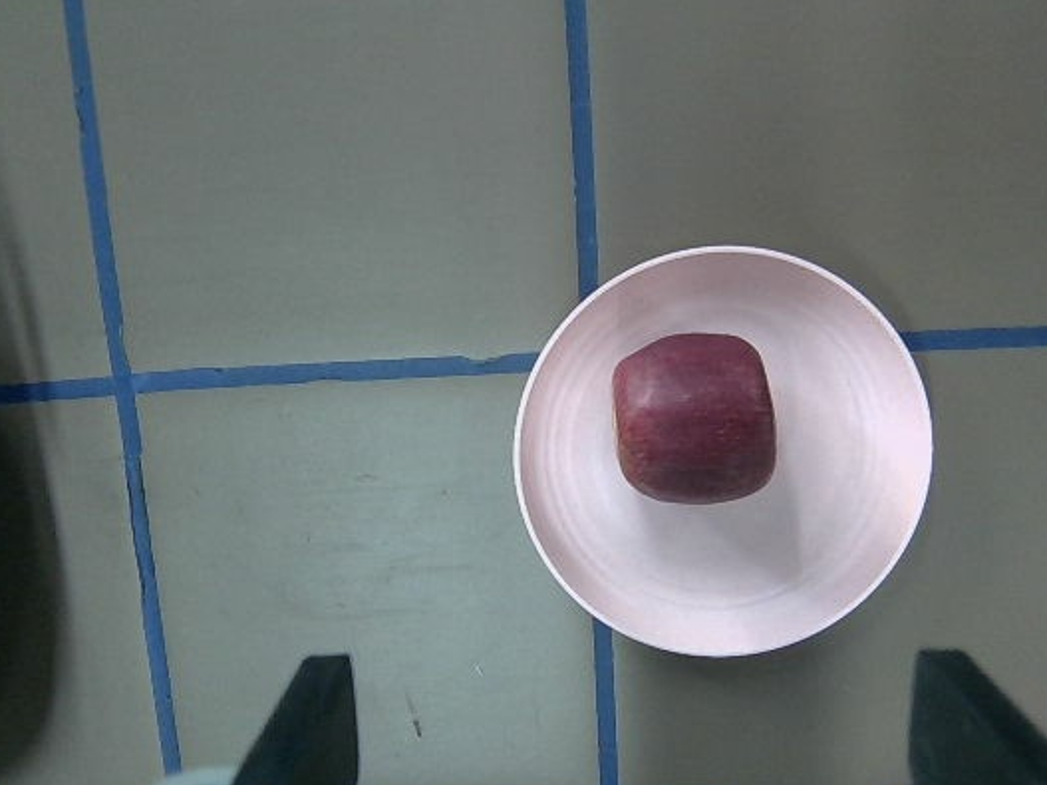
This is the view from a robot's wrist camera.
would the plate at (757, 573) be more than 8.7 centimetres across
yes

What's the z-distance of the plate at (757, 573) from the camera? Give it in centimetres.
roughly 46.7 centimetres

